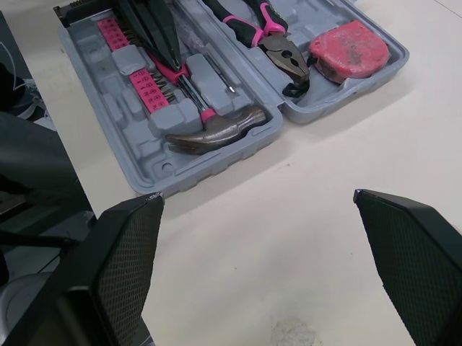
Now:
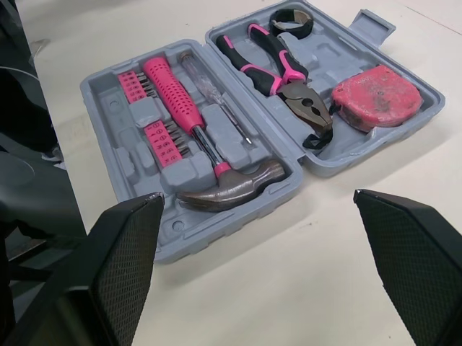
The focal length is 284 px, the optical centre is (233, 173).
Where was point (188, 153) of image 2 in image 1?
[174, 101]
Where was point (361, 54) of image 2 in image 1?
[337, 9]
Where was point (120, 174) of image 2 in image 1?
[110, 119]
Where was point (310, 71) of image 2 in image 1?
[290, 24]
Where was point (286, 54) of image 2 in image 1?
[266, 6]
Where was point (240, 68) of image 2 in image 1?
[222, 19]
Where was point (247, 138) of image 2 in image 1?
[230, 87]
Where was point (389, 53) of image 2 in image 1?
[363, 10]
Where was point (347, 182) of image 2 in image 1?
[322, 128]
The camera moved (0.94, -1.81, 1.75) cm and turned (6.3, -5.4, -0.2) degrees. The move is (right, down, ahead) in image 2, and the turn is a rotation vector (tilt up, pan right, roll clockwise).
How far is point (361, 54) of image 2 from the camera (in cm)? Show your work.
In image 1: (337, 9)
Lens distortion: small
Corrected for the turn = (337, 9) rotated by (-6.3, 5.4, 0.2) degrees = (362, 43)
Disparity in y = 43 − 54 = -11 px
Pixels from centre = 43 − 173 = -130 px
Depth = (focal length × move down − pixels from centre × move ahead) ÷ disparity = (284 × (-1.81) − (-130) × 1.75) ÷ (-11) = (-514.04 − (-227.5)) ÷ (-11) = -286.54 ÷ (-11) = 26.0 cm
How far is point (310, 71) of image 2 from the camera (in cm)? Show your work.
In image 1: (290, 24)
Lens distortion: small
Corrected for the turn = (290, 24) rotated by (-6.3, 5.4, 0.2) degrees = (315, 59)
Disparity in y = 59 − 71 = -12 px
Pixels from centre = 59 − 173 = -114 px
Depth = (focal length × move down − pixels from centre × move ahead) ÷ disparity = (284 × (-1.81) − (-114) × 1.75) ÷ (-12) = (-514.04 − (-199.5)) ÷ (-12) = -314.54 ÷ (-12) = 26.2 cm
